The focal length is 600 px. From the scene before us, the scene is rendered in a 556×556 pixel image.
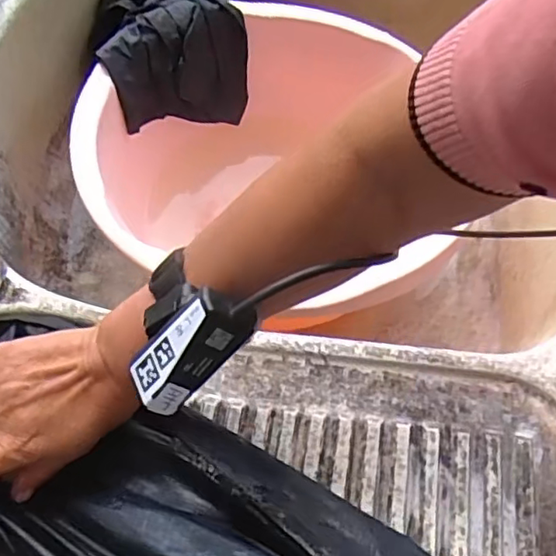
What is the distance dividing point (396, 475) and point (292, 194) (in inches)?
7.62

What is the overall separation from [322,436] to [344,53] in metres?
0.399

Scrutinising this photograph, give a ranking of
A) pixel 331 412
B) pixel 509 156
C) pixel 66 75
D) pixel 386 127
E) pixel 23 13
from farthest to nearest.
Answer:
1. pixel 66 75
2. pixel 23 13
3. pixel 331 412
4. pixel 386 127
5. pixel 509 156

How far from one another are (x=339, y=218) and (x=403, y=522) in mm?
192

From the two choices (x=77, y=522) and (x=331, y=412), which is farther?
(x=331, y=412)

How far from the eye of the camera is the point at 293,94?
0.668 m

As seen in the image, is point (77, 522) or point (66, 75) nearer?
point (77, 522)

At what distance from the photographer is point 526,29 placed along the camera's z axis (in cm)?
19.5

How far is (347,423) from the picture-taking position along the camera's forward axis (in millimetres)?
392

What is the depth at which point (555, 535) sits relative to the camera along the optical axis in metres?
0.346

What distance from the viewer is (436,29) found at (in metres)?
0.692

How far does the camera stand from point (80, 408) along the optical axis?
35.2 cm

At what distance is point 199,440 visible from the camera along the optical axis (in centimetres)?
37.6

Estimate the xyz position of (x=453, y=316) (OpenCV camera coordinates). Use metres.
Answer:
(0.166, 0.037, 0.570)

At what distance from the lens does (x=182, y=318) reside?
28.4 cm

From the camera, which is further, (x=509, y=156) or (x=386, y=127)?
(x=386, y=127)

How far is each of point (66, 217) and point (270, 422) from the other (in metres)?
0.339

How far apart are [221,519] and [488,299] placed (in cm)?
33.3

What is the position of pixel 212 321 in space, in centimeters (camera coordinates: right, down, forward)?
(-3.0, 2.0, 27.7)

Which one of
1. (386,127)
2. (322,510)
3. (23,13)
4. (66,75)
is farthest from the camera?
(66,75)

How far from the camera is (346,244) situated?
294 millimetres

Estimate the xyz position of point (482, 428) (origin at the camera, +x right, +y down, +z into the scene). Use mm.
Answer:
(129, 95, 379)
